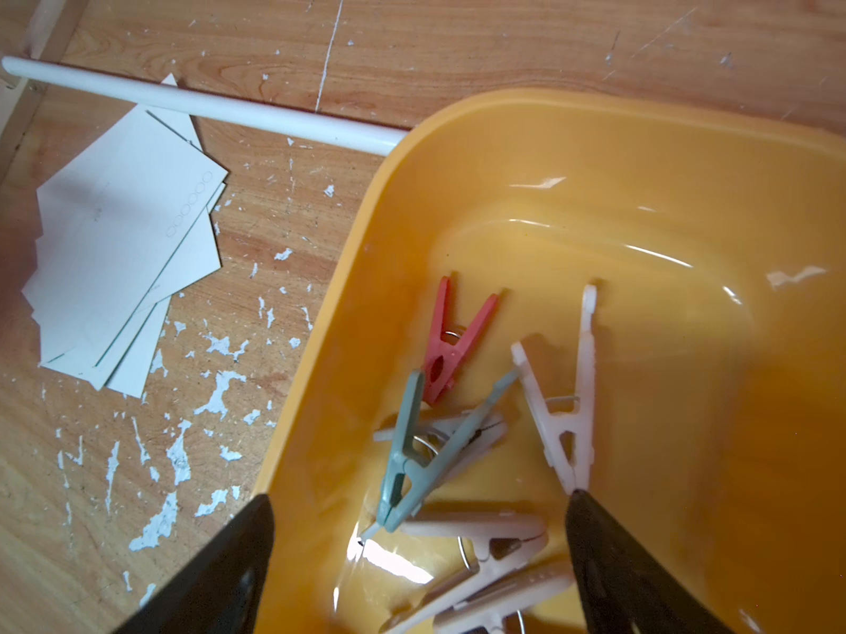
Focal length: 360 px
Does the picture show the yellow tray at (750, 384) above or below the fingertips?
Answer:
Above.
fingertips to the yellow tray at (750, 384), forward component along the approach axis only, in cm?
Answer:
4.8 cm.
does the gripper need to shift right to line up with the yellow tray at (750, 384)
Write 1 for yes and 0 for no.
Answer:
1
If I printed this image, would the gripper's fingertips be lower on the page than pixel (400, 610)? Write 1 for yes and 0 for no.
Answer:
0.
